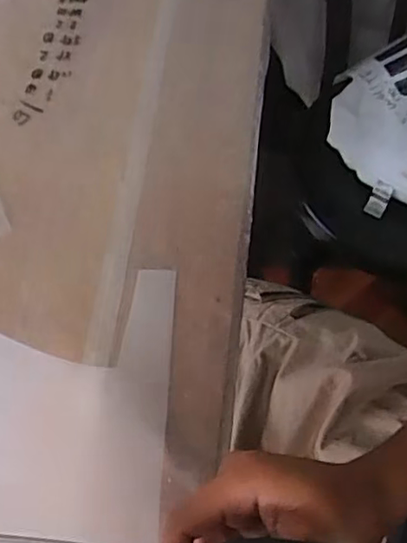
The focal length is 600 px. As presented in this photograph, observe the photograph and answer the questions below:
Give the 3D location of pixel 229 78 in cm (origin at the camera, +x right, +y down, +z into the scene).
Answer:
(2.1, -14.8, 48.9)

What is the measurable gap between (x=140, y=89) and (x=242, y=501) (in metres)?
0.333

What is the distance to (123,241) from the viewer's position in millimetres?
411

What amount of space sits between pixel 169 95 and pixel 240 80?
0.056 meters

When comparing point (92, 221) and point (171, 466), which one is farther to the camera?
point (92, 221)

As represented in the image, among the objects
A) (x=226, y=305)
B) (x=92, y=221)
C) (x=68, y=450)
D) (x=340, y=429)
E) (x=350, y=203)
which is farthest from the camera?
(x=350, y=203)

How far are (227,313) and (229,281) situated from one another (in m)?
0.023

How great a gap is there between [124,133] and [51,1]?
0.162 m

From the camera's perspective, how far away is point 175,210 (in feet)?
1.377

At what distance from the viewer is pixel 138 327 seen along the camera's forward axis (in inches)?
14.86

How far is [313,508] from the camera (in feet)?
0.898

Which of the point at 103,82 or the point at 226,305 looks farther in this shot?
the point at 103,82

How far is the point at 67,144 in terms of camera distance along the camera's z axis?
462mm

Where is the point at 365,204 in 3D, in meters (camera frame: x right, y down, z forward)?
(0.227, -0.092, 0.853)

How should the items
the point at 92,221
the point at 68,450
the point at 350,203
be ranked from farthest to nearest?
1. the point at 350,203
2. the point at 92,221
3. the point at 68,450

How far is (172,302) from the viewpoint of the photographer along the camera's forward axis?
385mm

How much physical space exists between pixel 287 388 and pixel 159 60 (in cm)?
33.2

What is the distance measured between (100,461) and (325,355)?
355 mm

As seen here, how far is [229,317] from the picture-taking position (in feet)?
1.230

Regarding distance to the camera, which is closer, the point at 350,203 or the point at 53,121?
the point at 53,121

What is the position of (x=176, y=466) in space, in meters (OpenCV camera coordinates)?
(-0.015, 0.110, 0.330)

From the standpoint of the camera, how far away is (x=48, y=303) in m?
0.394

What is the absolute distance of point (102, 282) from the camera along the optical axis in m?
0.399
